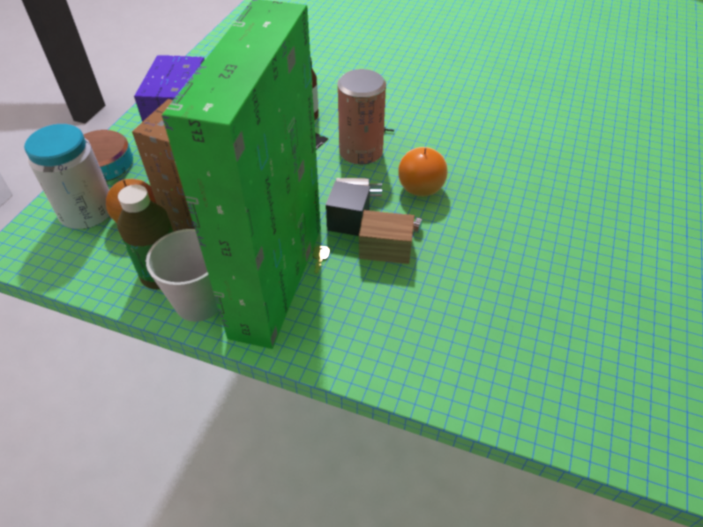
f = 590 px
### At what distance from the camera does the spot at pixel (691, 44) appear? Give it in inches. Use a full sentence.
The camera is separated from the spot at pixel (691, 44) by 42.8 in.

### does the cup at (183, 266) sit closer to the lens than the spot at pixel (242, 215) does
no

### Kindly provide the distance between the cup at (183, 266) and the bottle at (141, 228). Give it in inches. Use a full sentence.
The Euclidean distance from the cup at (183, 266) to the bottle at (141, 228) measures 2.8 in.

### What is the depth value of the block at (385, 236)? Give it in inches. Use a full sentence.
In camera coordinates, the block at (385, 236) has a depth of 28.0 in.

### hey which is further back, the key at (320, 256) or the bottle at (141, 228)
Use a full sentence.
Comparing how far the key at (320, 256) and the bottle at (141, 228) are from the camera, the farther is the key.

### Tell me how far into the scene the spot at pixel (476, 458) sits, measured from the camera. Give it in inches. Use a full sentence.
The spot at pixel (476, 458) sits 54.3 in from the camera.

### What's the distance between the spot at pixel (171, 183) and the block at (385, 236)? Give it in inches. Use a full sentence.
The Euclidean distance from the spot at pixel (171, 183) to the block at (385, 236) measures 10.1 in.

